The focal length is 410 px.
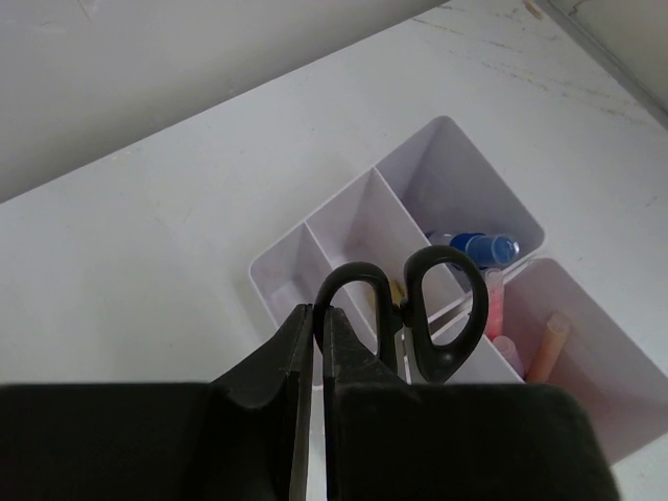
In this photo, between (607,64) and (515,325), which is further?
(607,64)

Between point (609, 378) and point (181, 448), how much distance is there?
0.783 feet

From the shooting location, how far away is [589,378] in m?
0.221

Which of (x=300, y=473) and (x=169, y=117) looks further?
(x=169, y=117)

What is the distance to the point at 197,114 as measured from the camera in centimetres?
39.9

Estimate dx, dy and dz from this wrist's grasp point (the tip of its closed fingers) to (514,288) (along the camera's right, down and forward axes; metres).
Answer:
(0.105, 0.002, 0.079)

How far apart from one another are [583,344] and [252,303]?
23.5 cm

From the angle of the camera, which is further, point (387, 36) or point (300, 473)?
point (387, 36)

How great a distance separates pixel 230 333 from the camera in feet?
1.078

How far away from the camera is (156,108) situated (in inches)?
15.87

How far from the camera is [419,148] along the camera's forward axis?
0.256 m

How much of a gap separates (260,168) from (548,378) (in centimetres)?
28.5

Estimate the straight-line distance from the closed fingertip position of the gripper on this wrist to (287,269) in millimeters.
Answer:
167

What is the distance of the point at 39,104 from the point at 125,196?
98 mm

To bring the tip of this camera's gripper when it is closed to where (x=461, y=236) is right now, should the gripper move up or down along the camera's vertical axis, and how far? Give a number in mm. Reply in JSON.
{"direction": "up", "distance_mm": 28}

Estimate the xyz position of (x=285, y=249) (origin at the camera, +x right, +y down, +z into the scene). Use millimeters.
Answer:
(-35, -4, 280)

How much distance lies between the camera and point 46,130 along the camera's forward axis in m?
0.363

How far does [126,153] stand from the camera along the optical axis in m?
0.385

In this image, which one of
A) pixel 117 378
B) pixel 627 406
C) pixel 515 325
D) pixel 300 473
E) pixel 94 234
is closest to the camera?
pixel 300 473

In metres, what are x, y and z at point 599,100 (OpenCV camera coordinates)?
(0.257, -0.152, 0.395)

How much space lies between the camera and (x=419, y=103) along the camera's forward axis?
39.6 cm

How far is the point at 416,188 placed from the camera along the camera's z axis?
30.2 centimetres

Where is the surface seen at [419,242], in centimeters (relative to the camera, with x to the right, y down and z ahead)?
(4.8, -0.8, 24.0)

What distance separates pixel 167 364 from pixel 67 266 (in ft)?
0.423

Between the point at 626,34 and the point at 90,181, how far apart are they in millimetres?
552

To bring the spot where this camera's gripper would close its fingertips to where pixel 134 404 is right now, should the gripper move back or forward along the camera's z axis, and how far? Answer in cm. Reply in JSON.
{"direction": "back", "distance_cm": 11.7}

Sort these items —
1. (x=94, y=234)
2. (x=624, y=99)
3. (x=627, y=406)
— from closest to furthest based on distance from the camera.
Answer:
(x=627, y=406) → (x=94, y=234) → (x=624, y=99)
